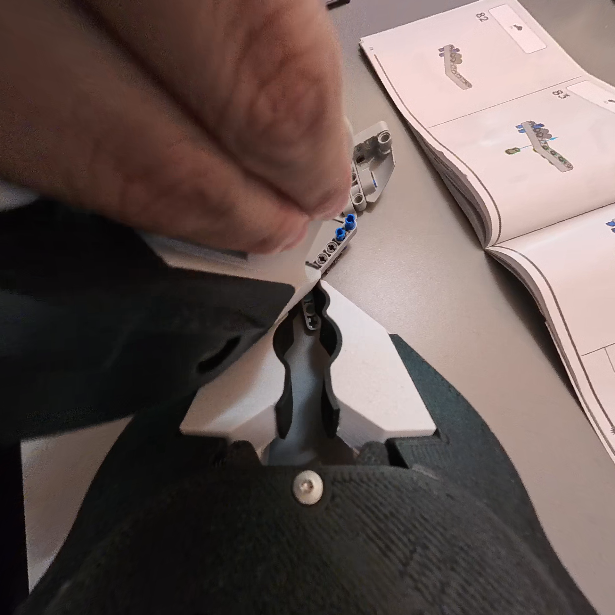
- From the camera, how far is the spot at pixel <520, 607>?
- The spot at pixel <520, 607> appears at a camera distance of 3.7 cm.
- Estimate the distance from the camera to the spot at pixel <65, 291>.
- The distance between the lens and the spot at pixel <65, 291> is 2.8 cm.
- Is the spot at pixel <604, 143> nearer to the point the photo was taken from than the spot at pixel <605, 496>? (yes/no)
- No
